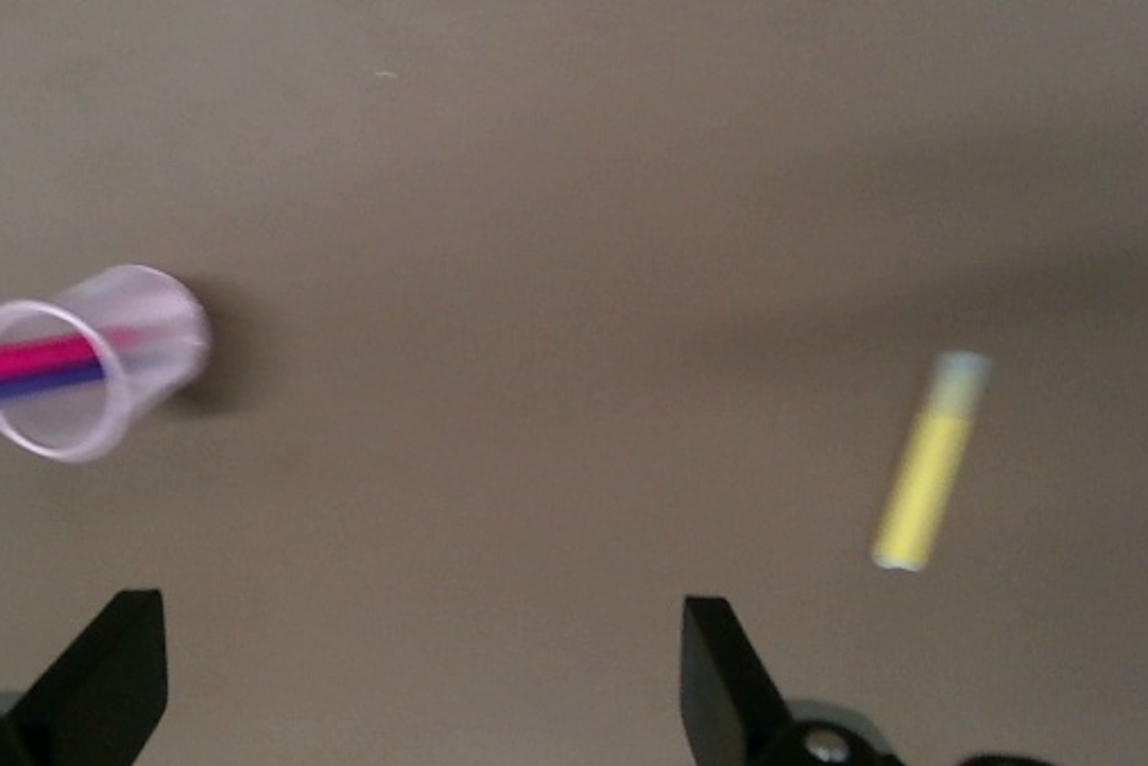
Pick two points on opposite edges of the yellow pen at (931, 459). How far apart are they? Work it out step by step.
True size ≈ 13.3 cm
Opposite edges: (896, 566), (967, 351)
Apparent size = √((967 − 896)² + (566 − 351)²) = 226 px
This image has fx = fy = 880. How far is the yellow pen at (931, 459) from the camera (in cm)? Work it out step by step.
Depth = focal length × true size ÷ apparent size = 880 × 13.3 ÷ 226 = 51.8 cm
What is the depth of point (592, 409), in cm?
52.3
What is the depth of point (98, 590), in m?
0.630
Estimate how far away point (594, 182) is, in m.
0.487
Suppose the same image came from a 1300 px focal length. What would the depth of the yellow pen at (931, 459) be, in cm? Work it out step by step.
Depth = focal length × true size ÷ apparent size = 1300 × 13.3 ÷ 226 = 76.5 cm
